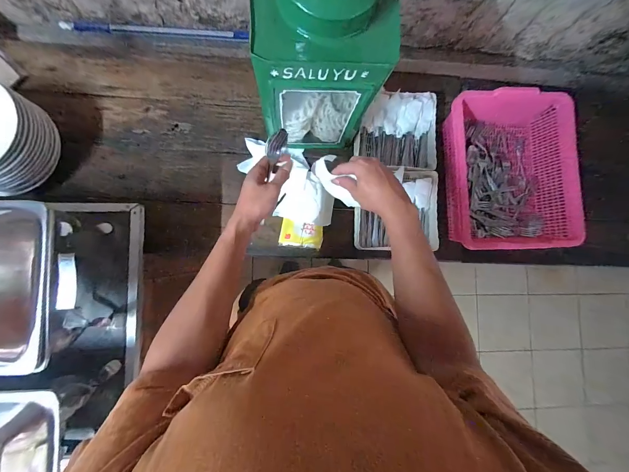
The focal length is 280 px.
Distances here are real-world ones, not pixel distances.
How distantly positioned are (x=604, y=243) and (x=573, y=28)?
1026 mm

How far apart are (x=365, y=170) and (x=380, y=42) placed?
0.195m

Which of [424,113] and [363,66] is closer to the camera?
[363,66]

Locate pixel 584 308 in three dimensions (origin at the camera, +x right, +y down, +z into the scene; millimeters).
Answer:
(1458, 392, 1504)

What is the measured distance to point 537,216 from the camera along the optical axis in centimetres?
77.1

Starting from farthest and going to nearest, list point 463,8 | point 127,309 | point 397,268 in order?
1. point 463,8
2. point 127,309
3. point 397,268

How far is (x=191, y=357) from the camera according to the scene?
0.358m

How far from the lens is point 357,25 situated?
16.44 inches

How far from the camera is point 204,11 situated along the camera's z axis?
1.207 metres

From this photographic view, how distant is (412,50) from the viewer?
4.676 ft

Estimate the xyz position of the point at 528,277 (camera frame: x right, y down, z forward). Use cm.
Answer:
(115.2, 22.3, 149.8)

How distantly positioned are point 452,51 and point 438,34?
0.156 meters

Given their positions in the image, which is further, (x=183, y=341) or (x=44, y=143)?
(x=44, y=143)

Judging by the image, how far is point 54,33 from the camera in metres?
1.315

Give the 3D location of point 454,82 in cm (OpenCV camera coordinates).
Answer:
(41.0, -44.8, 81.5)

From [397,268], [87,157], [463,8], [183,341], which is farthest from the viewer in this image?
[463,8]

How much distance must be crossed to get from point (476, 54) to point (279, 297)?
68.21 inches

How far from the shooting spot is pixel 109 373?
1.883 feet

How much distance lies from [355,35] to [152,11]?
1292 mm

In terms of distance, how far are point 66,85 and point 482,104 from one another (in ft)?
3.541

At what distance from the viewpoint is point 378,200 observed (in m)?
0.437

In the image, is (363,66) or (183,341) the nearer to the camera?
(183,341)

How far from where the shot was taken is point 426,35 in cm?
134.8
